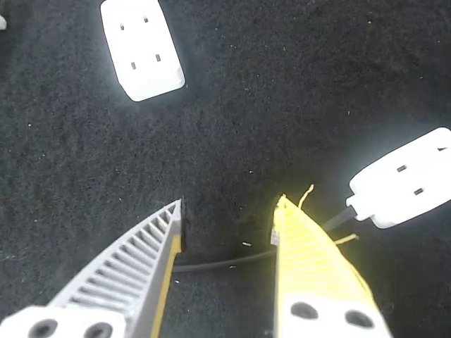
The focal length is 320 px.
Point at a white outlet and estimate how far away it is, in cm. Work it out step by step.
Location: (141, 46)
Opposite edges: (111, 54), (170, 35)
Size in pixels = √((170 − 111)² + (54 − 35)²) = 62 px
Real size ≈ 2.9 cm
Distance = focal length × real size ÷ size in pixels = 320 × 2.9 ÷ 62 = 15.0 cm
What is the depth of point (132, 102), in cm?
16.7
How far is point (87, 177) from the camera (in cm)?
15.9
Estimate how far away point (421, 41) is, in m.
0.177
